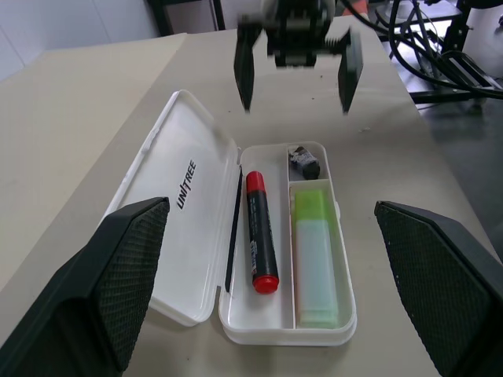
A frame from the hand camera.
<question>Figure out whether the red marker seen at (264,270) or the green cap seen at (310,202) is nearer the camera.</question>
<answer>the red marker</answer>
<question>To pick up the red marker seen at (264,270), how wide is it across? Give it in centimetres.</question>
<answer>approximately 1.7 cm</answer>
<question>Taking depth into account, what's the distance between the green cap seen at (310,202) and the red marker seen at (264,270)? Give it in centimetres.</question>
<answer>approximately 7.7 cm</answer>
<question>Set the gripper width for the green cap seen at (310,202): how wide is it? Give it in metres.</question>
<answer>approximately 0.025 m</answer>
